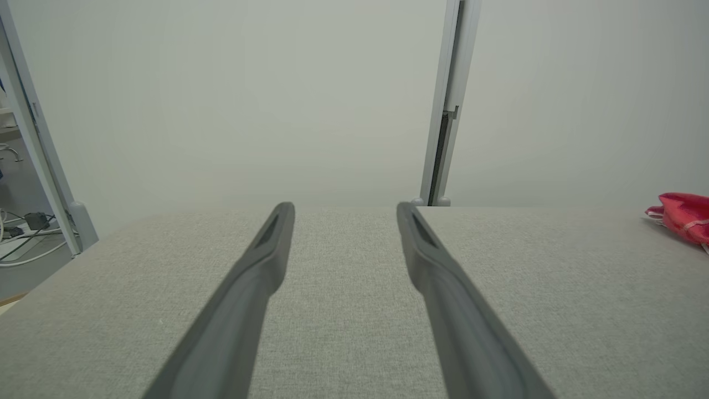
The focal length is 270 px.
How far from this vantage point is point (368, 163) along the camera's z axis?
0.742 meters

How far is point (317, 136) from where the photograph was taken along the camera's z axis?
2.313 feet

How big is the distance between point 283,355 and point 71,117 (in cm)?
84.9

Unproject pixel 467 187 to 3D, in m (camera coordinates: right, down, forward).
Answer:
(0.341, -0.014, 0.802)

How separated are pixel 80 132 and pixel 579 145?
4.438 feet

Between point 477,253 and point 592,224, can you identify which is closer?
point 477,253

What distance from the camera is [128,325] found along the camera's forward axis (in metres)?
0.241

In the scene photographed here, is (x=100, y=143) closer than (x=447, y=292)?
No

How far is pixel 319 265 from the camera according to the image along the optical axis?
0.316 metres

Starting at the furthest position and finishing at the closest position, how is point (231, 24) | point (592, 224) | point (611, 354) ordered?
point (231, 24) → point (592, 224) → point (611, 354)

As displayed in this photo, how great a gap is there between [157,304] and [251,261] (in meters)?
0.267

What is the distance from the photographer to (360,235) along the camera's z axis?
377mm

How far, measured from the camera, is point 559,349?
221mm

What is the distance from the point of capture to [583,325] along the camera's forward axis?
241 mm

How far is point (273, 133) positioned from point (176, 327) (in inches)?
21.03

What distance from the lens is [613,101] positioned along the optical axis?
0.702 meters

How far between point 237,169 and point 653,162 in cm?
123.1

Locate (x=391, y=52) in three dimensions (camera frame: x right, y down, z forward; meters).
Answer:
(0.093, -0.331, 0.634)

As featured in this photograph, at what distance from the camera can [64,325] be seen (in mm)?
240

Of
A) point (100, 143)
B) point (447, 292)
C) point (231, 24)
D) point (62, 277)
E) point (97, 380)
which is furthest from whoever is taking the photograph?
point (100, 143)

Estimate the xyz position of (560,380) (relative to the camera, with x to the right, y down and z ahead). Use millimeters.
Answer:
(161, 146, 199)

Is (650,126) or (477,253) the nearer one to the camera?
(477,253)

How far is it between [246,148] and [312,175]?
0.604ft
